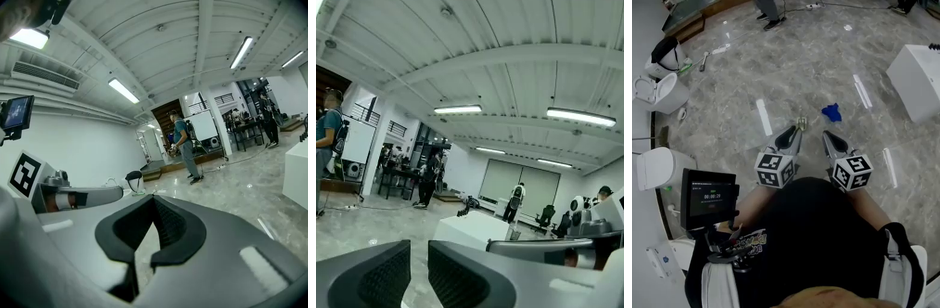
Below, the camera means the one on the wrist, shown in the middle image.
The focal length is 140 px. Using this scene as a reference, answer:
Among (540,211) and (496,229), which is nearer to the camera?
(496,229)

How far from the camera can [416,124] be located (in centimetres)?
554.9

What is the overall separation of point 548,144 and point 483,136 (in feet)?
7.144

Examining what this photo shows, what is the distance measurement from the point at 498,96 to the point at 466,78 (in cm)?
72.7

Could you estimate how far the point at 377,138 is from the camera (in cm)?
288.1

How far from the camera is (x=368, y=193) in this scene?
8.970 feet

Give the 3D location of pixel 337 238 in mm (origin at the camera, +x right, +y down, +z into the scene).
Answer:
(-1391, 939, 888)

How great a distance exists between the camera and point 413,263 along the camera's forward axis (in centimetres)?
117.5

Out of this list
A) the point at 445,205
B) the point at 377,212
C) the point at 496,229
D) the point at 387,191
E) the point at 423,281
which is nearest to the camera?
the point at 423,281

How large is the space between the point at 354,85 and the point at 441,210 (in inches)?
168.11

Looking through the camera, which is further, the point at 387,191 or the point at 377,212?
the point at 387,191

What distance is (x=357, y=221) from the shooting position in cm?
143.3

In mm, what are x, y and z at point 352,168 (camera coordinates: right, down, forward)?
(-3025, 302, 2782)

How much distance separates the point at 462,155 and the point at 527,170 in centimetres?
271.4

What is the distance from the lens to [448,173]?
19.564 feet

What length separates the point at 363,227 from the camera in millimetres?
1388

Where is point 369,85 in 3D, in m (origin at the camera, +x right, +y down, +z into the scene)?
(-2.129, -1.677, 2.513)

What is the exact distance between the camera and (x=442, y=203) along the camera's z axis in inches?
191.94

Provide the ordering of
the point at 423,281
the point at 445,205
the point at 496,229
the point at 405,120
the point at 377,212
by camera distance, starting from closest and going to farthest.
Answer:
the point at 423,281 → the point at 496,229 → the point at 377,212 → the point at 445,205 → the point at 405,120

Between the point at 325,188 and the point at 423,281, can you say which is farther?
the point at 325,188

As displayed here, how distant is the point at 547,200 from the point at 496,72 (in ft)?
16.544

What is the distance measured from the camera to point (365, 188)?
2.649 metres

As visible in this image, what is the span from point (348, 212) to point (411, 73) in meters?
2.857
